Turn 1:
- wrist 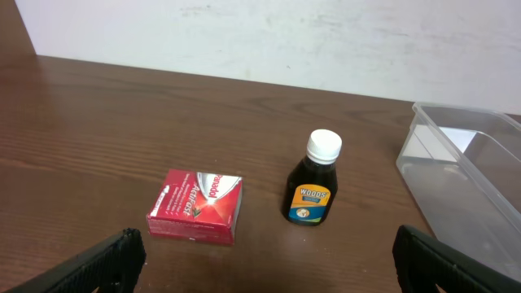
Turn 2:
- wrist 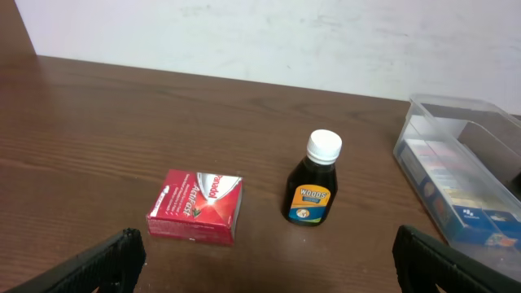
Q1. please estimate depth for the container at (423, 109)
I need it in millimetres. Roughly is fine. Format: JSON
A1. {"answer_mm": 348}

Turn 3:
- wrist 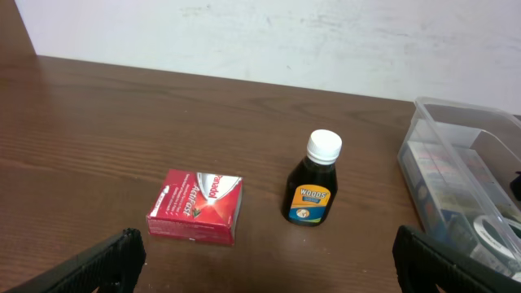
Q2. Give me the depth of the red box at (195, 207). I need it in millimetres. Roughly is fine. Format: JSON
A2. {"answer_mm": 264}

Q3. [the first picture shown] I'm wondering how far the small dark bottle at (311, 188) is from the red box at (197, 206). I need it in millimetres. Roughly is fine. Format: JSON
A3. {"answer_mm": 116}

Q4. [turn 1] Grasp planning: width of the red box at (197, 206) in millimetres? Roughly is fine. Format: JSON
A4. {"answer_mm": 84}

